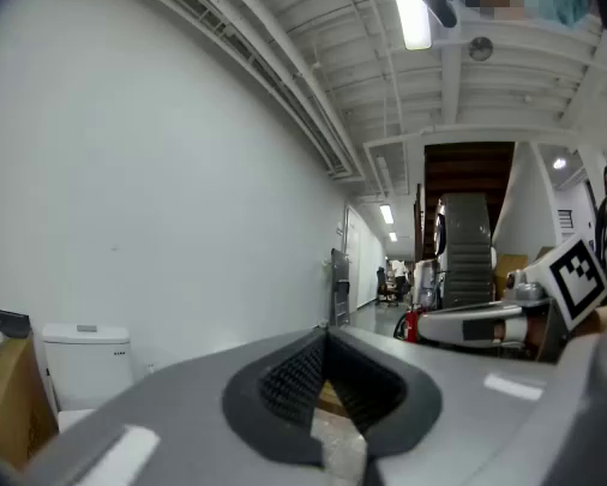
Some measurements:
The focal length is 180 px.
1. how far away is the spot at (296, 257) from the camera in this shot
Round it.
roughly 6 ft
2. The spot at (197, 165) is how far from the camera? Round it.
roughly 3 ft
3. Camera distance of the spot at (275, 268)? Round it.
roughly 5 ft
